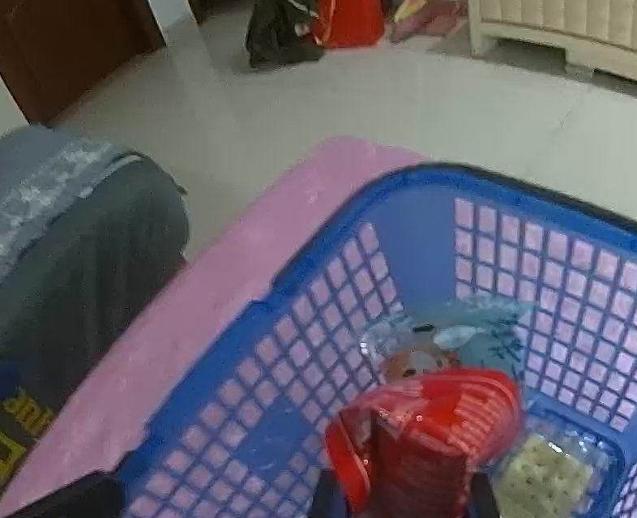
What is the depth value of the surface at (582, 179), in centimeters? Around 99.0 cm.
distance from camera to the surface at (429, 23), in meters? Around 1.754 m.
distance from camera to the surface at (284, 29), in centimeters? Around 167.4 cm.
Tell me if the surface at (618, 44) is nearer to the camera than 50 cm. No.
